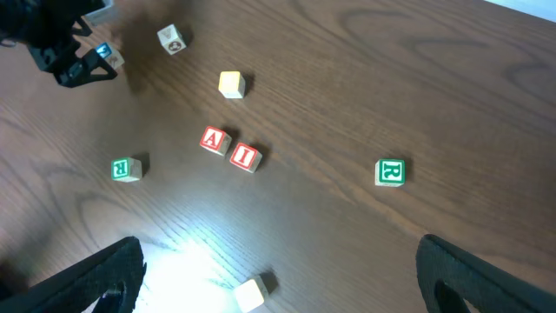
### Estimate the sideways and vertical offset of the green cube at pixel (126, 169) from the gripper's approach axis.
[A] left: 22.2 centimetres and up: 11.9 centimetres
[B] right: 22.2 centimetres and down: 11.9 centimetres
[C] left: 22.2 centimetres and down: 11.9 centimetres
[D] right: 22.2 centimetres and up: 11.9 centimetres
C

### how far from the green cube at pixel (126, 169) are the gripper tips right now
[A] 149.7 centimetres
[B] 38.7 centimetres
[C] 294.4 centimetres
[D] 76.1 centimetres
B

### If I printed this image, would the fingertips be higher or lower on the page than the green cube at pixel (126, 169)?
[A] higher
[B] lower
B

